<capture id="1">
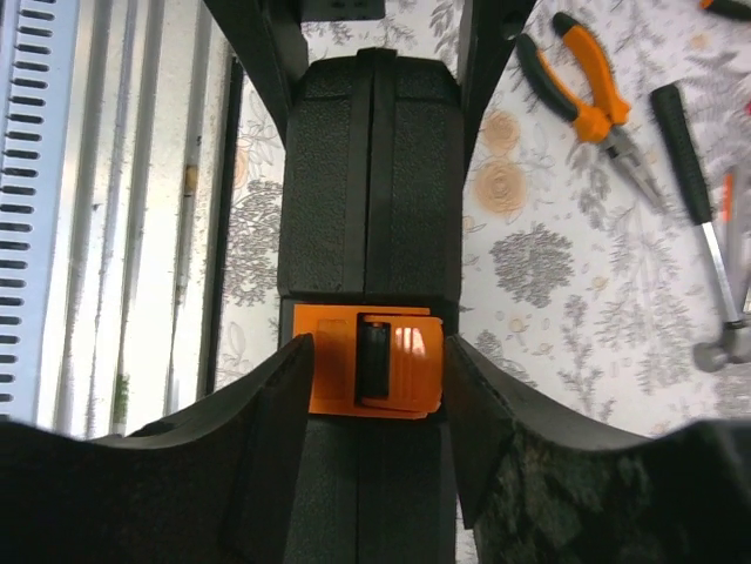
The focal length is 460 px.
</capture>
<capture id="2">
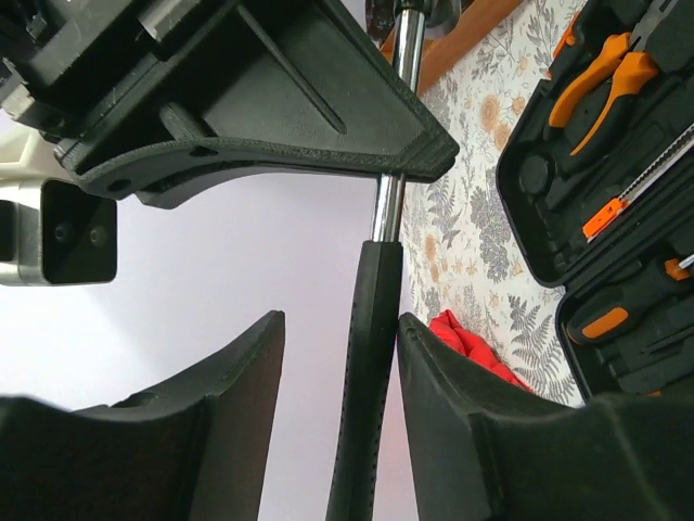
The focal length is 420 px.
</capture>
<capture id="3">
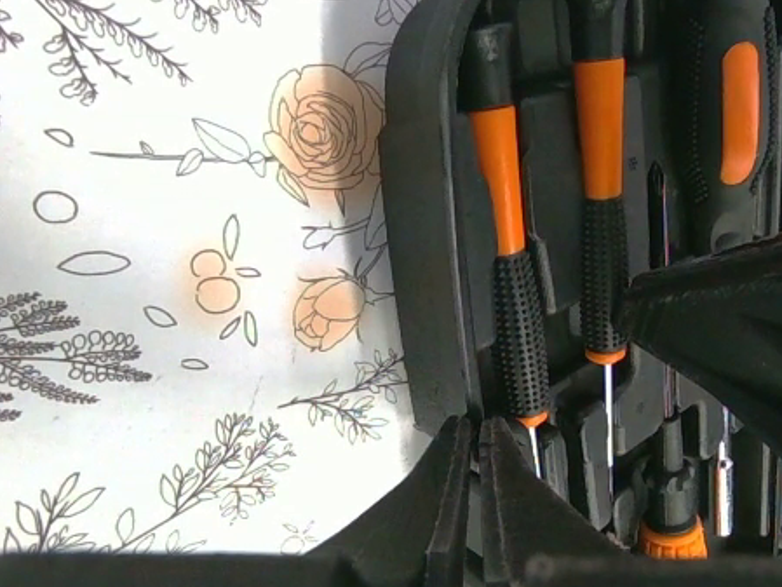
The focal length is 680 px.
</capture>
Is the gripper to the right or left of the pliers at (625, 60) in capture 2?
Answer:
left
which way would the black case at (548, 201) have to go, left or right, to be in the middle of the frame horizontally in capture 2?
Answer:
left
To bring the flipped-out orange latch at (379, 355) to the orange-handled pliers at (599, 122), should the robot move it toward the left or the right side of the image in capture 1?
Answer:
right
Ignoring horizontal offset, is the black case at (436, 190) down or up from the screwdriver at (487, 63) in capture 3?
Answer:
down
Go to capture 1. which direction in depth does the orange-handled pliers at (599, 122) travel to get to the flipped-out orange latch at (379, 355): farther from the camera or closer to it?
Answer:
closer
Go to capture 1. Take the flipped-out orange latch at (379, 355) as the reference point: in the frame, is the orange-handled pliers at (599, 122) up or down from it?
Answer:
up
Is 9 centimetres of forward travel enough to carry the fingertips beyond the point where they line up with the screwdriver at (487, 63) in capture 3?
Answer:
yes
